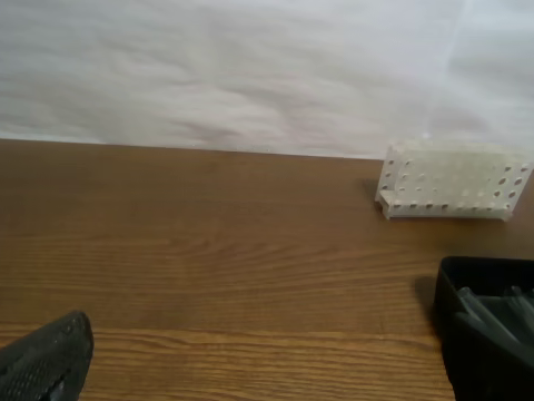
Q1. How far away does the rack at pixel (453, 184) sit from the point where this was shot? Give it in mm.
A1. That's 458 mm.

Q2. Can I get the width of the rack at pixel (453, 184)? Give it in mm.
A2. Close to 97 mm.

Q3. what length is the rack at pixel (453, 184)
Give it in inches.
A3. I'd say 7.3 in.

